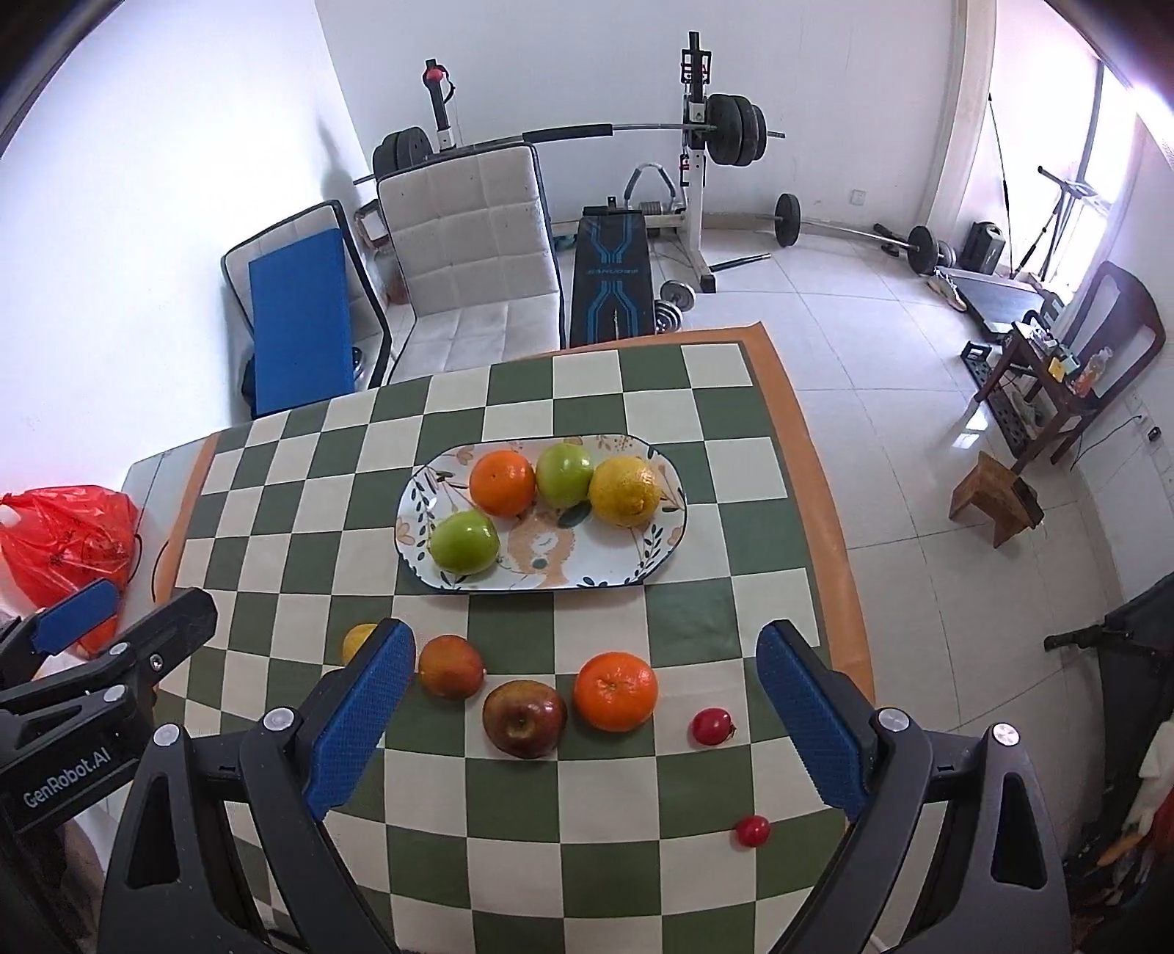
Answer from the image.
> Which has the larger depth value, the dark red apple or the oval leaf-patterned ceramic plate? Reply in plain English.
The more distant is the oval leaf-patterned ceramic plate.
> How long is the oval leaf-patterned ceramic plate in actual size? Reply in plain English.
Around 272 millimetres, longest side.
